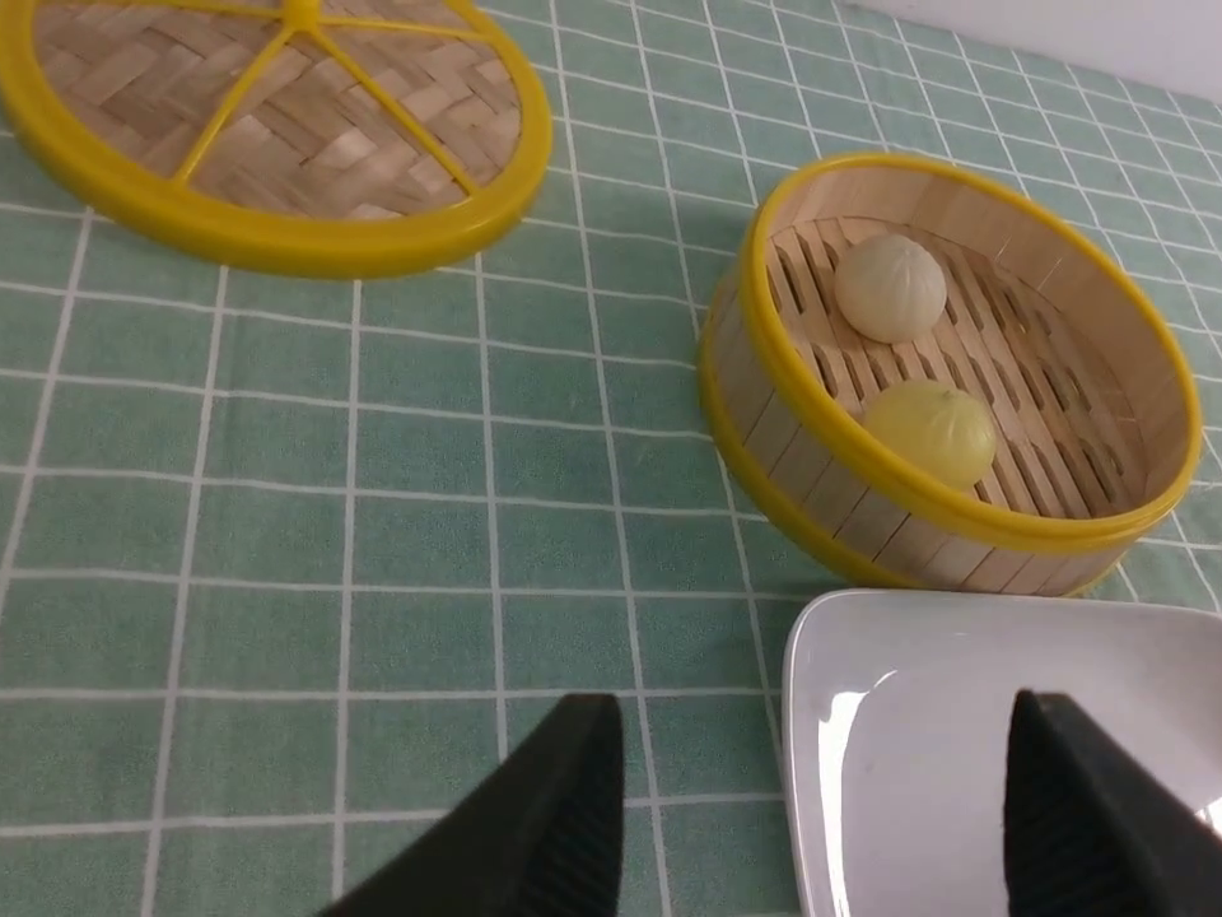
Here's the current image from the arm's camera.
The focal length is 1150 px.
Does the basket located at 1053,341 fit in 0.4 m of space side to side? Yes
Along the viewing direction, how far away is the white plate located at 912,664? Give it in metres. The camera is 0.447 m from the white plate located at 912,664.
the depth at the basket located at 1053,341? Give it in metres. Maybe 0.584 m.
